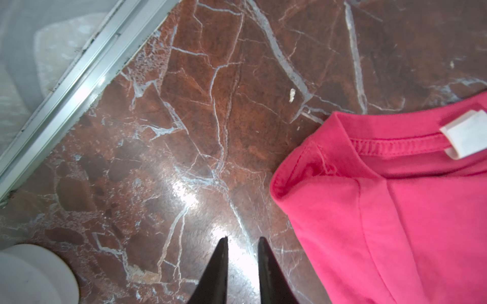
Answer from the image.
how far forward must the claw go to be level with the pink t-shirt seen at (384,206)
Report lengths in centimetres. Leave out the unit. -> 3.0
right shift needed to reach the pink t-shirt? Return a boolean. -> true
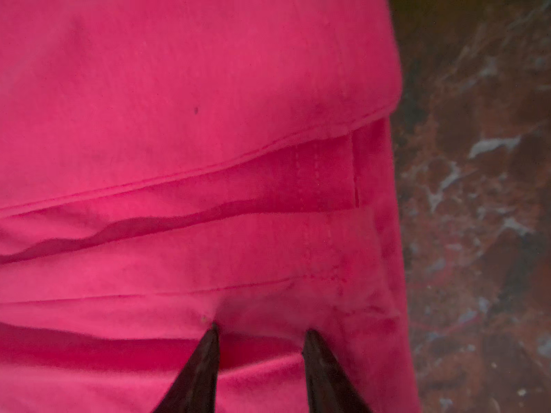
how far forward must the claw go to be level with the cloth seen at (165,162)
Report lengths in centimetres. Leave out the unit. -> 2.0
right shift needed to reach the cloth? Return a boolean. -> false
